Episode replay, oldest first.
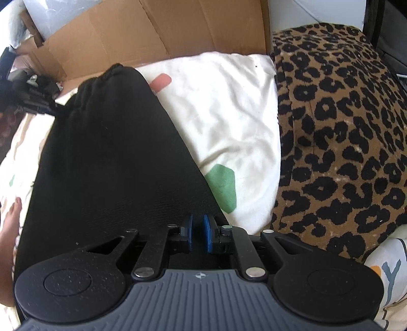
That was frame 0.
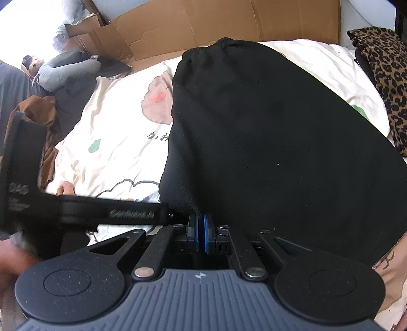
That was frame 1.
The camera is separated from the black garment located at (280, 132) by 9.8 inches.
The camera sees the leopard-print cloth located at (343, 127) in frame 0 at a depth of 4.9 inches.
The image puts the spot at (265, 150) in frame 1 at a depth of 9.6 inches.
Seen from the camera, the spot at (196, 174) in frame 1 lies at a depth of 9.9 inches.
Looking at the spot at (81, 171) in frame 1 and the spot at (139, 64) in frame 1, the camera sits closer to the spot at (81, 171) in frame 1.
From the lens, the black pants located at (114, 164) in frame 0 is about 8.8 inches away.
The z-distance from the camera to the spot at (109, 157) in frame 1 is 14.3 inches.
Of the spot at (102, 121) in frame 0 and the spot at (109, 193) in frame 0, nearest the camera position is the spot at (109, 193) in frame 0.
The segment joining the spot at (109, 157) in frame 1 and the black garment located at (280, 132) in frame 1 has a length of 12.9 inches.
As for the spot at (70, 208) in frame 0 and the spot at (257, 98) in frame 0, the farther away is the spot at (257, 98) in frame 0.
